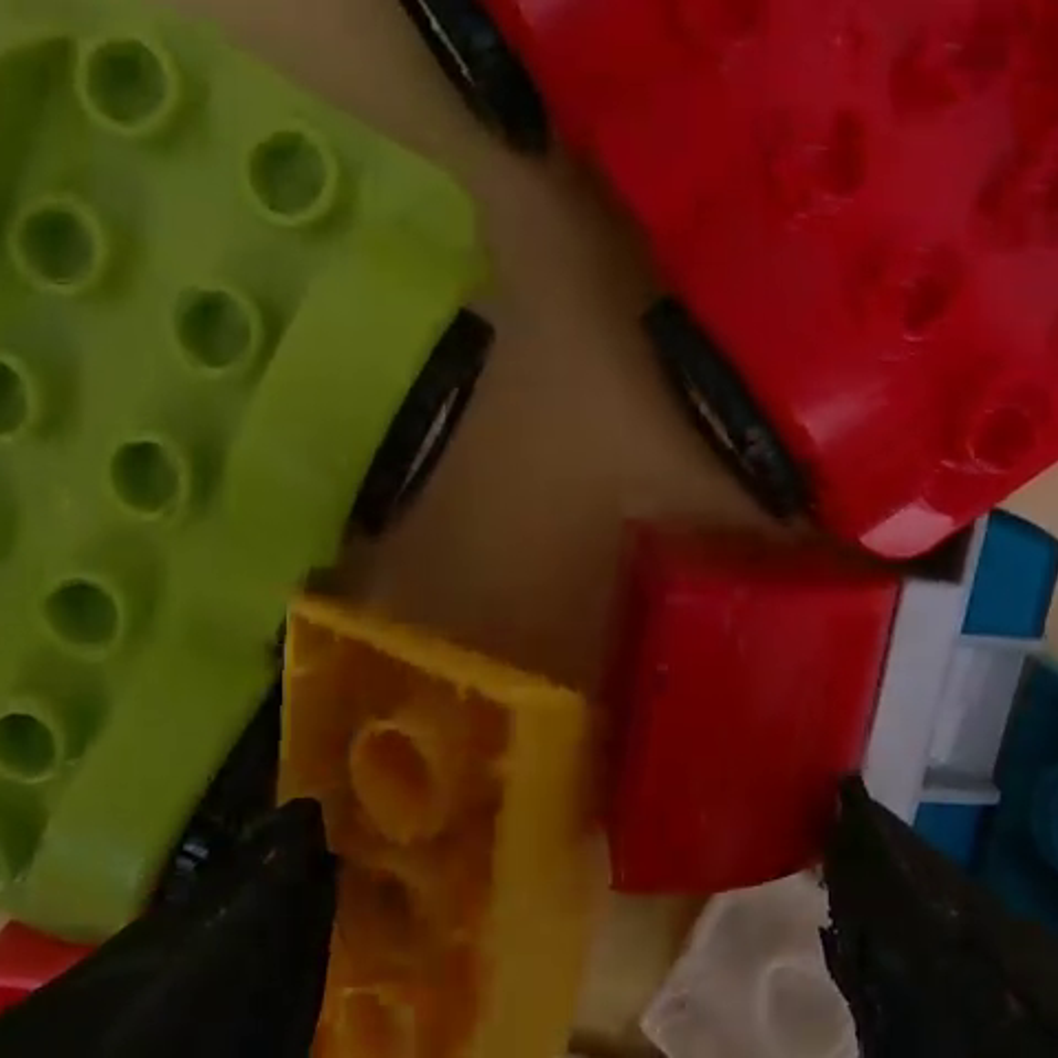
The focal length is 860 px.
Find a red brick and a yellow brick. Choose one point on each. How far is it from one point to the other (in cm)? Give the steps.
Red brick: at (750, 706), depth ~ 8.8 cm
Yellow brick: at (402, 772), depth ~ 8.8 cm
Gap in the image plane ~ 3.6 cm
Depth gap = 8.8 - 8.8 = 0.0 cm
Total distance = sqrt(gap in the image plane**2 + depth gap**2) = sqrt(3.6**2 + 0.0**2) = 3.6 cm
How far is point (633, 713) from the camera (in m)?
0.088
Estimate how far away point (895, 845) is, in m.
0.080
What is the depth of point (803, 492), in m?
0.085
